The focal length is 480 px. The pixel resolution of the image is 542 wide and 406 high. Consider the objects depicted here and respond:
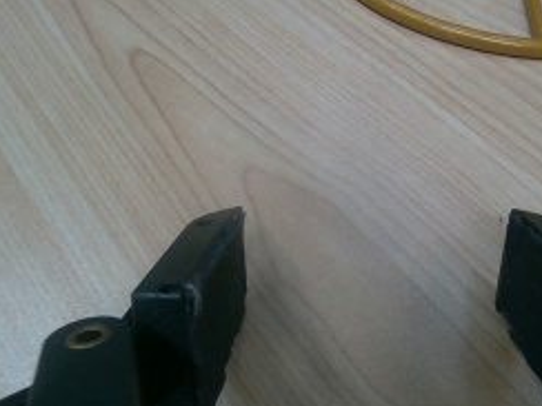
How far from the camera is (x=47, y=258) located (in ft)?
0.396

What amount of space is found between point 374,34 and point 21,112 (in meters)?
0.107

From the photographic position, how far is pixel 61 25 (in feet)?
0.549

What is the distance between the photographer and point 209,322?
0.241 feet

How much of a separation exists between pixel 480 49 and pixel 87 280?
12.8 cm

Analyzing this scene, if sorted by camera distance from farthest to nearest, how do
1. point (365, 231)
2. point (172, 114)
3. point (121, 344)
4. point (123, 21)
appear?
1. point (123, 21)
2. point (172, 114)
3. point (365, 231)
4. point (121, 344)

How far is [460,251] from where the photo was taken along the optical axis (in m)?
0.110

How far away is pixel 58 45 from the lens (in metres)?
0.162

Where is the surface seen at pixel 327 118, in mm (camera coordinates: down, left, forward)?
(-24, -16, 136)

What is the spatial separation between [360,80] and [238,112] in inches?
1.45

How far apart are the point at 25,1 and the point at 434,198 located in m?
0.152

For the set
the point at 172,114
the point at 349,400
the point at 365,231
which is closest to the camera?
the point at 349,400

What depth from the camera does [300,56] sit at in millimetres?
150

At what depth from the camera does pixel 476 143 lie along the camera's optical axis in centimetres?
12.6

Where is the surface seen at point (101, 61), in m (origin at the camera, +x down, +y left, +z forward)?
(-0.043, 0.051, 0.157)

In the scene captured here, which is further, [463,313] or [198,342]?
[463,313]

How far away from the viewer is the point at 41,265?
0.393 ft

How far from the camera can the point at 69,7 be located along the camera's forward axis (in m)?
0.172

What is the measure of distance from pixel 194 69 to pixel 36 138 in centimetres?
4.8

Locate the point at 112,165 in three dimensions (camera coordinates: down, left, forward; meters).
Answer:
(-0.010, 0.041, 0.134)

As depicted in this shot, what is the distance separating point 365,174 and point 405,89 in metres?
0.033

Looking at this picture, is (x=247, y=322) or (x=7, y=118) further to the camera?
(x=7, y=118)

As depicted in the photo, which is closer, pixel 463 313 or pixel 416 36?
pixel 463 313
